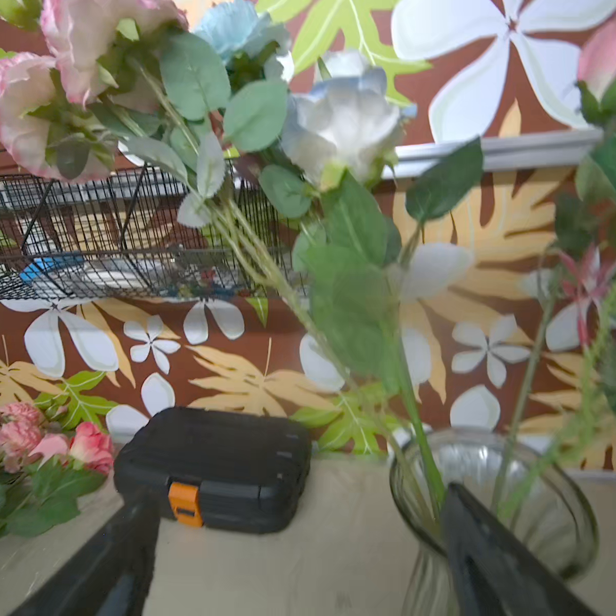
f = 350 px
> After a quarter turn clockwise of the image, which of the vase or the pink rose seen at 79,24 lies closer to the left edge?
the vase
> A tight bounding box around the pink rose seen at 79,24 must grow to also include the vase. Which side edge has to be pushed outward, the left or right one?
right
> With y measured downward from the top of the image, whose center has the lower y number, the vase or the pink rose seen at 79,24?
the pink rose
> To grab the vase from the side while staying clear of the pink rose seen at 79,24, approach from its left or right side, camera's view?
right
